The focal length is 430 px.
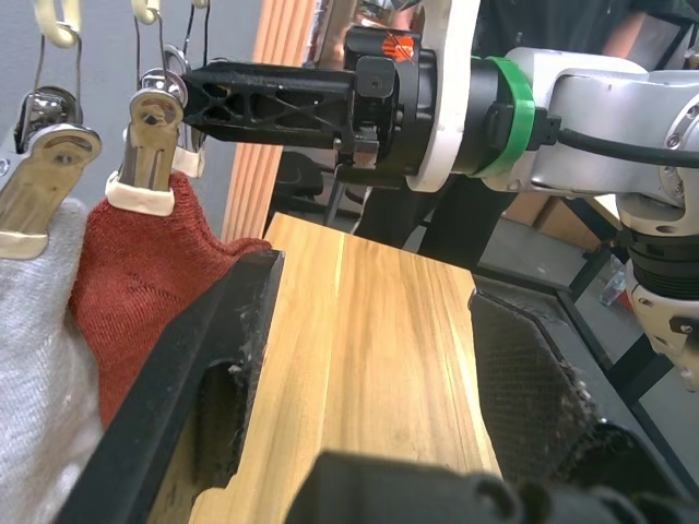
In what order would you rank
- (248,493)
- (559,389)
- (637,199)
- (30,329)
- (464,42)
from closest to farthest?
(559,389) → (30,329) → (464,42) → (637,199) → (248,493)

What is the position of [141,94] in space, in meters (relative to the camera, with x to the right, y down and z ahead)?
(-0.050, -0.040, 0.103)

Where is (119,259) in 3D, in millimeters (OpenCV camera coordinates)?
(-66, 0, 124)

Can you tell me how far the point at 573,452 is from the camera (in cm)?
6.3

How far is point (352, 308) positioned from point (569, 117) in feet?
1.07

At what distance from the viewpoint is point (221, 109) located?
139 millimetres

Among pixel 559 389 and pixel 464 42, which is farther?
pixel 464 42

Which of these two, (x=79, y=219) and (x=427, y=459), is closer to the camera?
(x=79, y=219)

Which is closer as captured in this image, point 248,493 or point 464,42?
point 464,42

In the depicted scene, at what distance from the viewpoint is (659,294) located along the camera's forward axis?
235mm

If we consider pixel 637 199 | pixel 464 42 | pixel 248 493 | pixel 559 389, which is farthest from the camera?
pixel 248 493

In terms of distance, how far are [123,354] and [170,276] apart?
28mm

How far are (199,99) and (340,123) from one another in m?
0.05

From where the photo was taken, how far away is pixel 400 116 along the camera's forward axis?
0.15 m

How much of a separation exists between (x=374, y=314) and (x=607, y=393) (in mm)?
398

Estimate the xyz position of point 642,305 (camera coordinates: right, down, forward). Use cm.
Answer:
(17.0, 2.6, 24.7)

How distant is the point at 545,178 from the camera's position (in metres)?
0.18

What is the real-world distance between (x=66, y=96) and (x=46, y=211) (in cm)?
2.7

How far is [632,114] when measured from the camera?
0.16m

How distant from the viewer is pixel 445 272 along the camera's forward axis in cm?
53.8

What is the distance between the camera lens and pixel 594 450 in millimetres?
61

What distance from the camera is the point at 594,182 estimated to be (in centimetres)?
18.0
